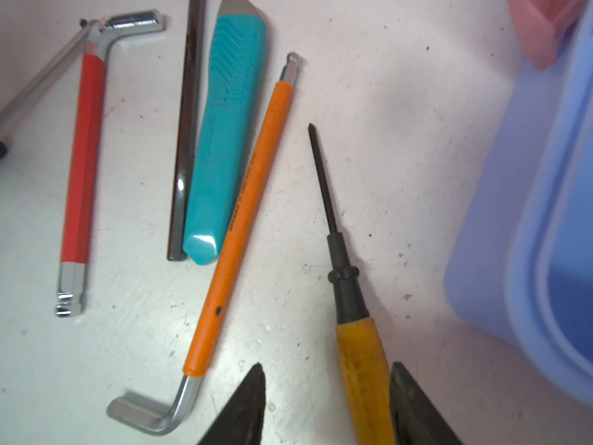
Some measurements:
**Question:** Which is nearer to bumping into the top border of the picture: the teal knife near (223, 152) or the yellow screwdriver near (362, 384)?
[a] the yellow screwdriver
[b] the teal knife
**Answer:** b

**Question:** If the black key near (183, 140) were moved to the other side of the red key near (83, 160), which way would it travel in the picture, left or right?
[a] left
[b] right
**Answer:** a

**Question:** Counting the teal knife near (223, 152) and the yellow screwdriver near (362, 384), how many lie further left in the image than the yellow screwdriver near (362, 384): one or none?
[a] none
[b] one
**Answer:** b

**Question:** If the teal knife near (223, 152) is towed to the right on screen, is it being pulled toward the yellow screwdriver near (362, 384)?
[a] no
[b] yes
**Answer:** b

**Question:** If you nudge a selection box from the red key near (83, 160) to the black key near (183, 140) on this image using arrow keys, do you press right or left?
[a] right
[b] left
**Answer:** a

